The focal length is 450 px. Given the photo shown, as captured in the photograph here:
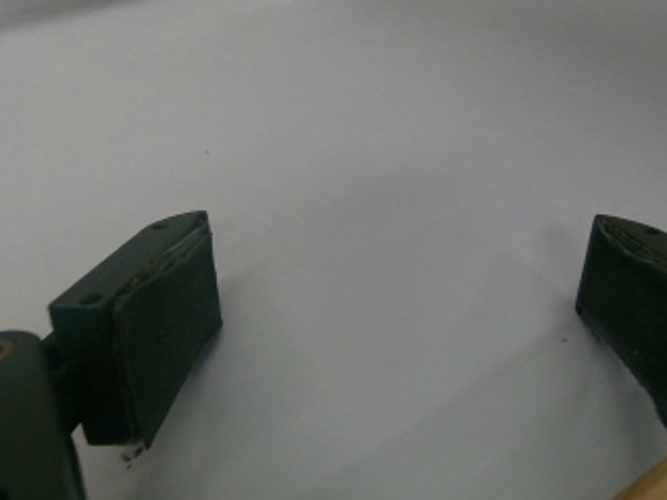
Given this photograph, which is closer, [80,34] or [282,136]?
[282,136]

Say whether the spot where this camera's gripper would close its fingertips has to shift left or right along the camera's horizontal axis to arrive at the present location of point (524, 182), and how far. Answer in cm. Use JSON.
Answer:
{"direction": "right", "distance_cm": 3.4}

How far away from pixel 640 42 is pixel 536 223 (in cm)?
10.2

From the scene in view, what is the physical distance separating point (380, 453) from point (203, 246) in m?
0.051

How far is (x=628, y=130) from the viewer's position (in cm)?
13.1

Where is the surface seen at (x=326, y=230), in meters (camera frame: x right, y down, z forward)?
(-0.002, -0.005, 0.114)

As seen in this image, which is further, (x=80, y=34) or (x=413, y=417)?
(x=80, y=34)

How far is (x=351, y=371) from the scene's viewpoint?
0.093 meters

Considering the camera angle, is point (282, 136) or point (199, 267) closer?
point (199, 267)

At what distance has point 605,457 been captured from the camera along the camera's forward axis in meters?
0.082

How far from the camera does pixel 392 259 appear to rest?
0.355 ft

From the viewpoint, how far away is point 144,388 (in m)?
0.068

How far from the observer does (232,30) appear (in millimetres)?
166

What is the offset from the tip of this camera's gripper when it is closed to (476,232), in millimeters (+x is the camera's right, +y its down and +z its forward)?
(17, -11, 0)

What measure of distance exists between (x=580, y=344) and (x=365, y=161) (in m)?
0.072

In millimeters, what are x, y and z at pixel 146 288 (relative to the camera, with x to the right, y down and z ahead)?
(-27, 6, 68)

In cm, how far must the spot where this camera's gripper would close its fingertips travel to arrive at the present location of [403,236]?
1.0

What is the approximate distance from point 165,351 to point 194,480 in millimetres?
27

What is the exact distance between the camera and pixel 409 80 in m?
0.147

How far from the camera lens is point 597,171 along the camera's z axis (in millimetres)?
122

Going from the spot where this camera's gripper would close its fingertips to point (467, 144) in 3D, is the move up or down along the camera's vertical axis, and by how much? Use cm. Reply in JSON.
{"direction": "up", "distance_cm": 3.7}

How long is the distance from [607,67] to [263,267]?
0.136 metres

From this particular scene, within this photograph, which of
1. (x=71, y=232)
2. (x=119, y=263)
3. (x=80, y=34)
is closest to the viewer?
(x=119, y=263)

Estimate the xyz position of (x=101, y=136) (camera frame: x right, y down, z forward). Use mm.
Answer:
(-67, -33, 136)

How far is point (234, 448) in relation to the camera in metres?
0.086

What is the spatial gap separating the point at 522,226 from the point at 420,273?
1.22 inches

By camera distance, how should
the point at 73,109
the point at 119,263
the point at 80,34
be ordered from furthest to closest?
the point at 80,34 → the point at 73,109 → the point at 119,263
